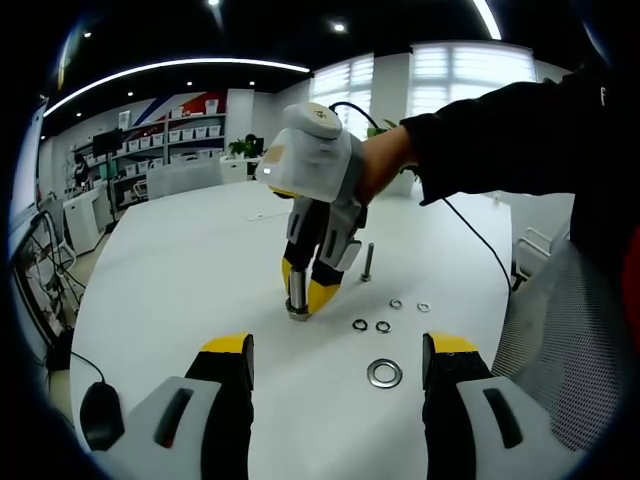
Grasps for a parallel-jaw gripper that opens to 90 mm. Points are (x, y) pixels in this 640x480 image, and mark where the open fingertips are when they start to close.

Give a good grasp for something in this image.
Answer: [[353, 259], [383, 265]]

